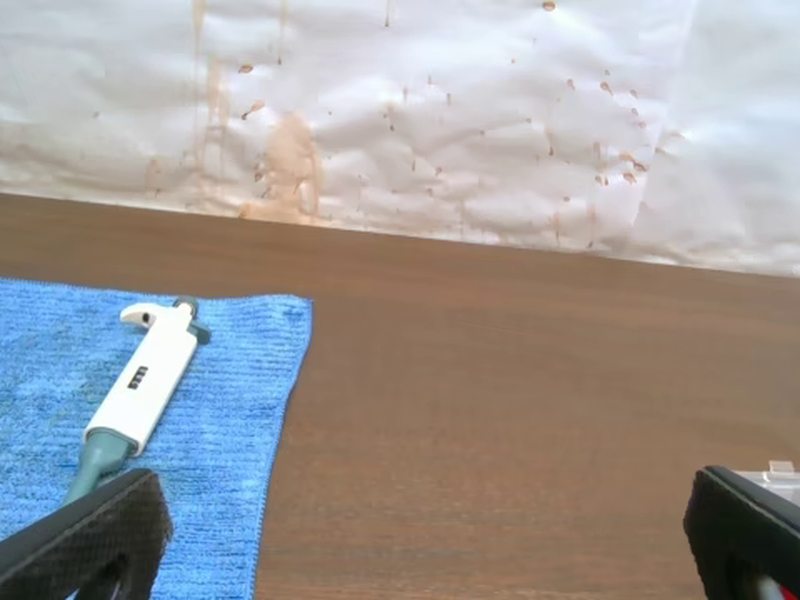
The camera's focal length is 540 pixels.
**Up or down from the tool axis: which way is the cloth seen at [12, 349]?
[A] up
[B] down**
[B] down

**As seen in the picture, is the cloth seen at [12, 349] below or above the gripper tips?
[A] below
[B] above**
[B] above

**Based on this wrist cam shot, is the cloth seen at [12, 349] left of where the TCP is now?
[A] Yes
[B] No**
[A] Yes

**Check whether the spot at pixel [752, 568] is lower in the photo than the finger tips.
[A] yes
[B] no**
[A] yes

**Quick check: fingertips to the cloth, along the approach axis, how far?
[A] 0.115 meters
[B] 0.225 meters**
[B] 0.225 meters

